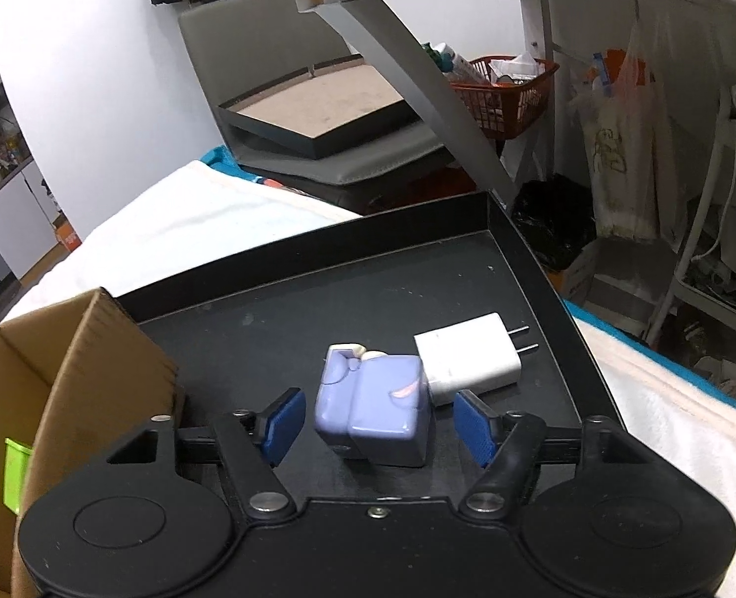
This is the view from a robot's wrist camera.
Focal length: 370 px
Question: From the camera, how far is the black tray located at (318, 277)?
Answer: 25 cm

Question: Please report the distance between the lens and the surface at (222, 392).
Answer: 21 cm

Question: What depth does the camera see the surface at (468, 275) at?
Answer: 22 cm

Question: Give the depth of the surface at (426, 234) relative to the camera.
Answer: 24 cm

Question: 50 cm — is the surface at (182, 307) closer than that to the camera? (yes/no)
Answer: yes

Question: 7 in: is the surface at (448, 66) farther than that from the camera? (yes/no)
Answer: yes

